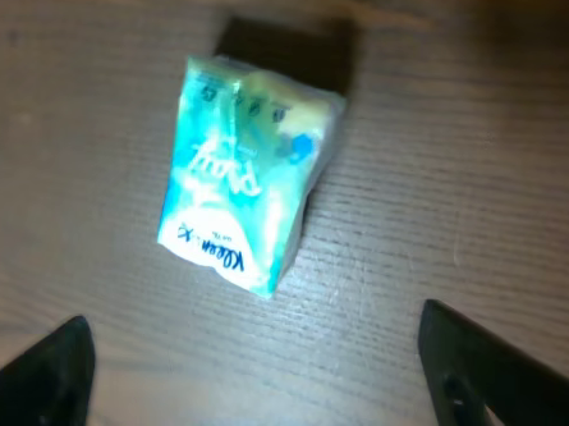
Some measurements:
Query: Give me the in-plane correction for aiming the gripper at the mint-green packet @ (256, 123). Measure in millimeters. Answer in JSON. Use signs: + is left and down.
Result: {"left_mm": -3, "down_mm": -39}
Query: tcp to the mint-green packet along the approach axis, how far
Measure in millimeters. Answer in JSON.
Result: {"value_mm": 50}
